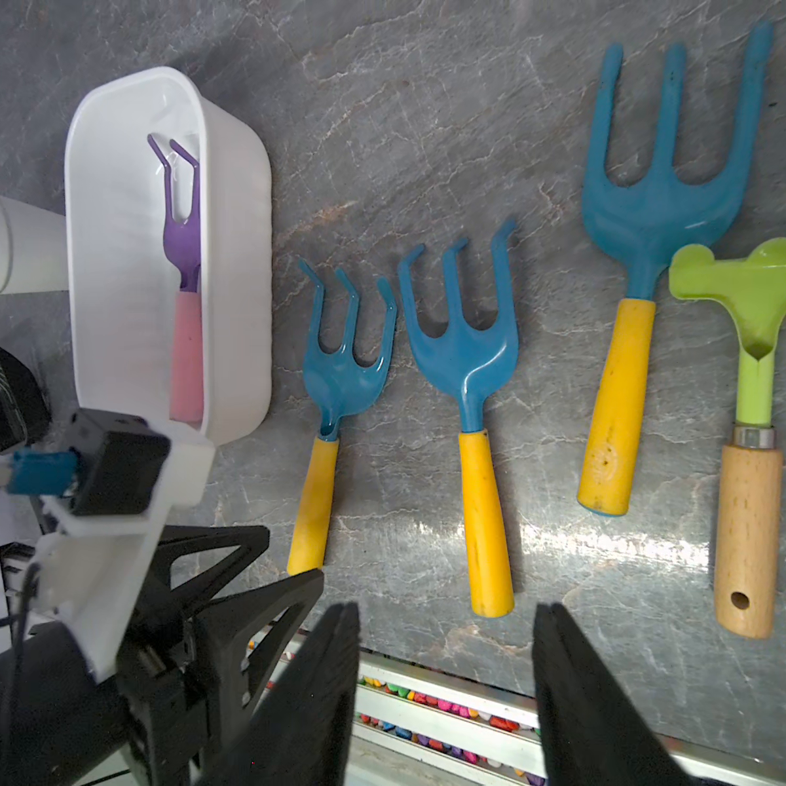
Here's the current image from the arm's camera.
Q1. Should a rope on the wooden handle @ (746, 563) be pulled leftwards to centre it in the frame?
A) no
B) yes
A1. B

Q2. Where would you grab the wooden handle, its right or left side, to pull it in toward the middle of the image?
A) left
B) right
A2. A

